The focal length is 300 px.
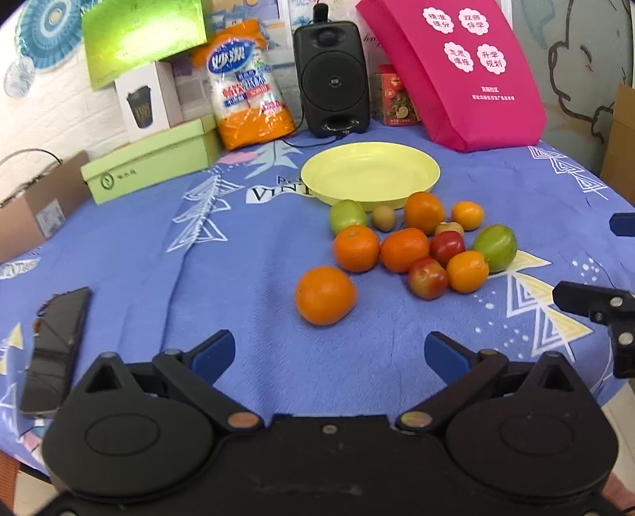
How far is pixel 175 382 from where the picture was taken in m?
0.073

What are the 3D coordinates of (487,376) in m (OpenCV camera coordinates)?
(0.046, 0.033, 0.072)

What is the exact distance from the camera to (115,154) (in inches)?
16.64

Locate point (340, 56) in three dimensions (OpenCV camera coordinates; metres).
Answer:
(0.021, -0.365, 0.434)

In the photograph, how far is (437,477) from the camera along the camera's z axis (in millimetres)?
41

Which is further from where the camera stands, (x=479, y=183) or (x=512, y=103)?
(x=512, y=103)

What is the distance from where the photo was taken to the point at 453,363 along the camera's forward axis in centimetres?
10.1

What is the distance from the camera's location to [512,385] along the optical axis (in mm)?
73

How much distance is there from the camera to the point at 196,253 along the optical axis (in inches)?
11.56

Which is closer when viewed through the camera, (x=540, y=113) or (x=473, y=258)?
(x=473, y=258)

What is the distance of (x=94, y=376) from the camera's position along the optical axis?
0.209 ft

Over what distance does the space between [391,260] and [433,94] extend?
34.3cm

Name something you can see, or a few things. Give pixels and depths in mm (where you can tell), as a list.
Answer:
- black phone (56, 349)
- black speaker (331, 77): 457 mm
- empty yellow plate (371, 174): 395 mm
- kiwi (383, 218): 287 mm

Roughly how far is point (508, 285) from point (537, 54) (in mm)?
828

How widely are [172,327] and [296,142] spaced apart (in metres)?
0.413

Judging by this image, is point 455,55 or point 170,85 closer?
point 455,55

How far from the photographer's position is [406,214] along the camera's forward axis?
276 mm

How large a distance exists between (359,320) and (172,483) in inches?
7.15
